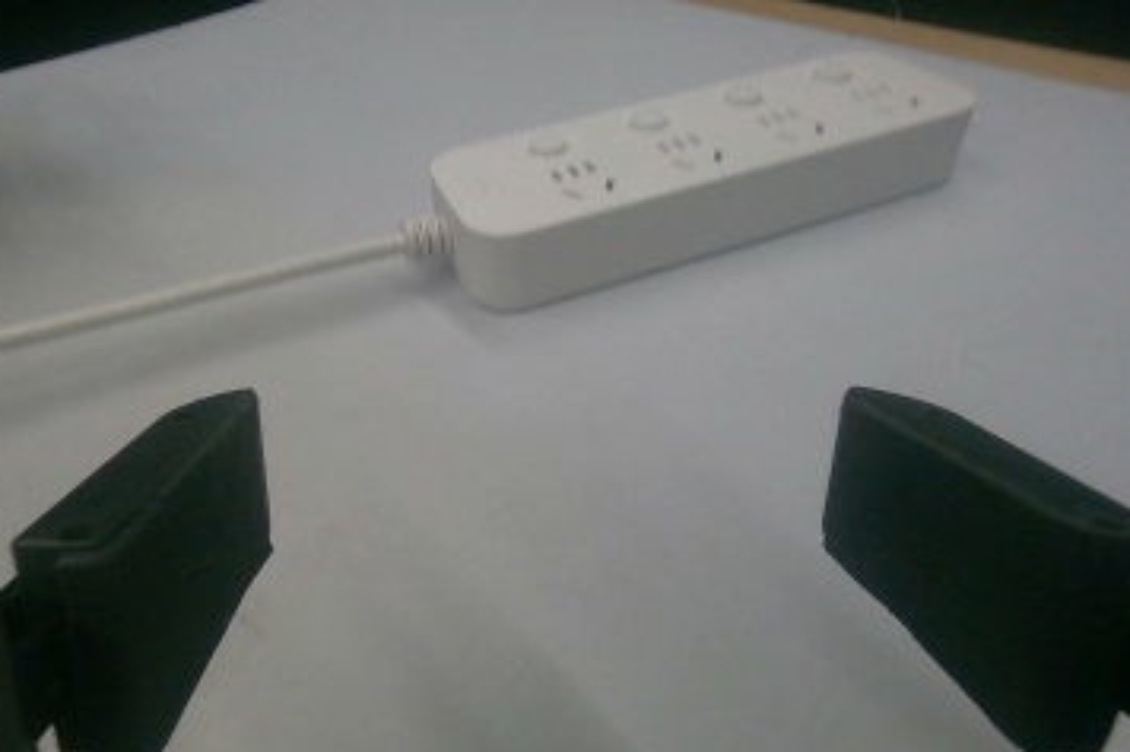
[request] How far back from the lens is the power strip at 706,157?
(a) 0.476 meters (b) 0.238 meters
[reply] b
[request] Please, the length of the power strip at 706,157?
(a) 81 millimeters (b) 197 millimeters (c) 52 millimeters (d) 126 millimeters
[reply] b
